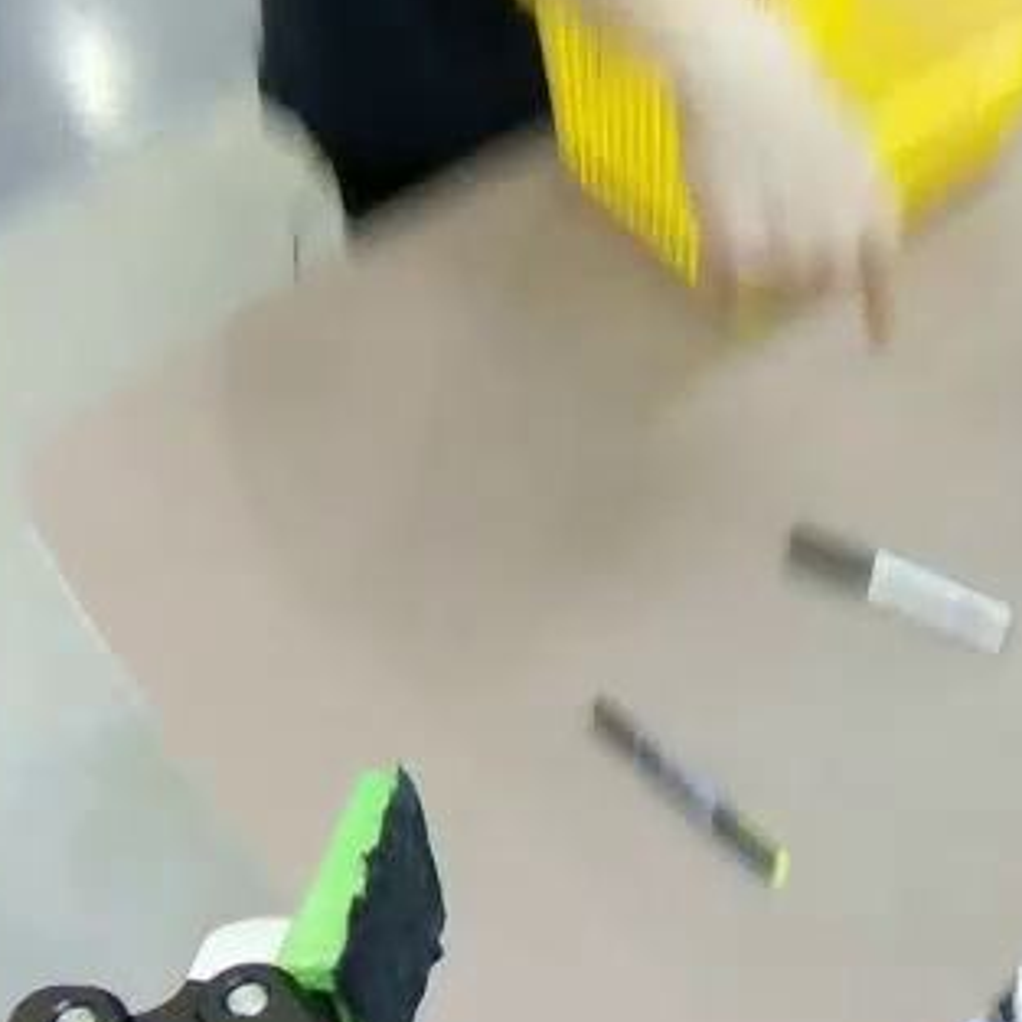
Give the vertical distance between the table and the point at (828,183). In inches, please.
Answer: Roughly 9.7 inches.
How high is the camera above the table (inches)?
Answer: Roughly 23.8 inches.
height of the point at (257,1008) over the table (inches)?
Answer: Roughly 19.3 inches.
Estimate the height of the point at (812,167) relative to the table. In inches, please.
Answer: Roughly 9.9 inches.
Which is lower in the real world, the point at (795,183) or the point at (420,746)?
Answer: The point at (420,746).
